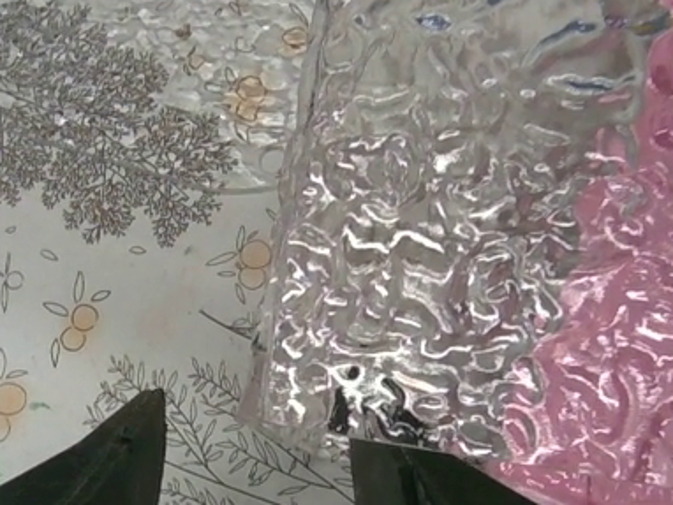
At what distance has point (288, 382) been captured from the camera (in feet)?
0.338

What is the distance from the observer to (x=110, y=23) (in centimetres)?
26.0

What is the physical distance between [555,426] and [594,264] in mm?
24

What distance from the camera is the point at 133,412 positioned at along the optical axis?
125mm

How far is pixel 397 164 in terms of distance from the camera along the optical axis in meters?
0.111

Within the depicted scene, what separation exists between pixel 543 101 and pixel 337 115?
31 mm

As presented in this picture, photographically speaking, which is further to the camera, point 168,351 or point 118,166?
point 118,166

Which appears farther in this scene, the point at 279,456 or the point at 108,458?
the point at 279,456

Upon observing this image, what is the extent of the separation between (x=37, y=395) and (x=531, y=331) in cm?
17.0

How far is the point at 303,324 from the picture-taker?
0.106 m

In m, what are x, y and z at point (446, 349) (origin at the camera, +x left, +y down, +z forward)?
(-0.016, 0.014, 0.104)

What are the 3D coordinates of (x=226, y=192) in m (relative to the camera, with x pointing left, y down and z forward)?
(0.037, -0.020, 0.230)

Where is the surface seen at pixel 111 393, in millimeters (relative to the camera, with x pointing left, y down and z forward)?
(71, 45, 211)

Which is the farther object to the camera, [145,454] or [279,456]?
[279,456]

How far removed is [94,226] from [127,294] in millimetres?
29

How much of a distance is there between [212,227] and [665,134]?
14.7 cm

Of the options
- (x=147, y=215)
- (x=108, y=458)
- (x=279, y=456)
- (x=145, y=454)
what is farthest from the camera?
(x=147, y=215)

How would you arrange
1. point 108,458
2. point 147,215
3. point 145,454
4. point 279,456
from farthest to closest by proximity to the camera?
point 147,215 → point 279,456 → point 145,454 → point 108,458

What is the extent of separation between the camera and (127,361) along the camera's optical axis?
0.214m

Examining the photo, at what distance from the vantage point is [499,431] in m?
0.100

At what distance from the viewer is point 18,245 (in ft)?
0.768

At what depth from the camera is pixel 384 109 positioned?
114mm

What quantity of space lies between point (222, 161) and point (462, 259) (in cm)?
14.2
